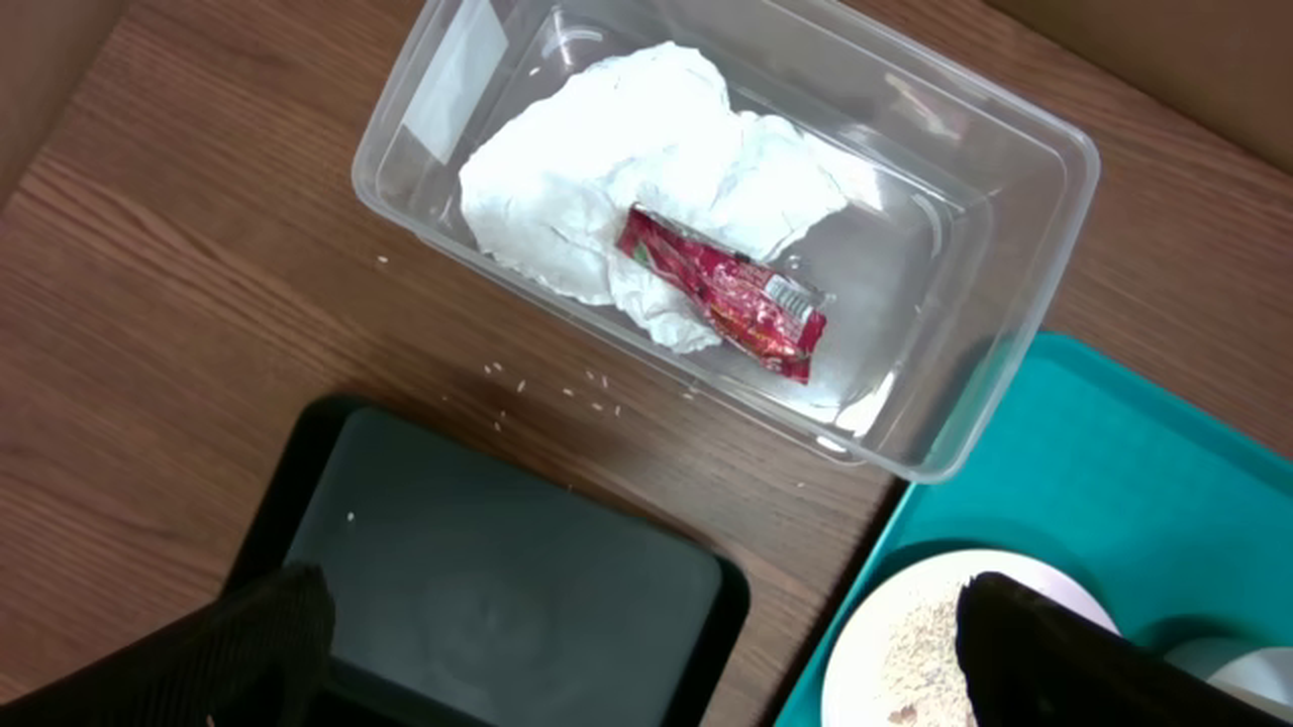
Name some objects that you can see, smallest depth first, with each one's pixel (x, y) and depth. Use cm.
1. crumpled white tissue: [550, 194]; 38.2 cm
2. red snack wrapper: [766, 314]; 38.3 cm
3. white plate: [853, 669]; 39.1 cm
4. black tray: [467, 586]; 39.6 cm
5. clear plastic bin: [954, 245]; 40.6 cm
6. teal tray: [1174, 520]; 40.9 cm

